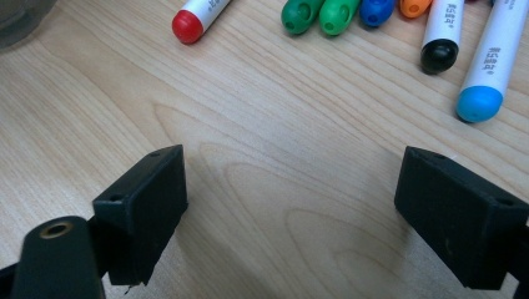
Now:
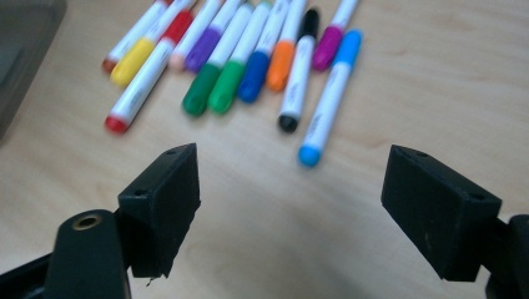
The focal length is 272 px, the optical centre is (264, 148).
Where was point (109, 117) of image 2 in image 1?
[178, 15]
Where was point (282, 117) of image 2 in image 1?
[433, 46]
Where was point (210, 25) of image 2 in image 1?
out of view
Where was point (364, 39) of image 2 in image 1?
out of view
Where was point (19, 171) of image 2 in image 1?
[52, 71]
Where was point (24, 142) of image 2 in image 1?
[62, 38]
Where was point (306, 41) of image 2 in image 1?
out of view
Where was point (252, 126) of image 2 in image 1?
[377, 57]
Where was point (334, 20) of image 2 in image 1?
out of view
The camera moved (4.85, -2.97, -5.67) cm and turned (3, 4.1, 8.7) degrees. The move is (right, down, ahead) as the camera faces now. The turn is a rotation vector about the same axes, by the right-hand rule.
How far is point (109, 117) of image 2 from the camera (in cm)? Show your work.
In image 1: (178, 15)
Lens distortion: small
Without the rotation = (178, 15) rotated by (-3, -4.1, -8.7) degrees = (140, 45)
Disparity in y = 45 - 117 = -72 px
Pixels from centre = 45 - 148 = -103 px
Depth = (focal length × move down - pixels from centre × move ahead) / disparity = (272 × (-2.97) - (-103) × (-5.67)) / (-72) = (-807.84 - 584.01) / (-72) = -1391.85 / (-72) = 19.3 cm
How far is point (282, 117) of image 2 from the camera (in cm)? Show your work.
In image 1: (433, 46)
Lens distortion: small
Without the rotation = (433, 46) rotated by (-3, -4.1, -8.7) degrees = (389, 44)
Disparity in x = 389 - 282 = 107 px
Pixels from centre = 389 - 264 = 125 px
Depth = (focal length × move right - pixels from centre × move ahead) / disparity = (272 × 4.85 - 125 × (-5.67)) / 107 = (1319.2 - (-708.75)) / 107 = 2027.95 / 107 = 19.0 cm
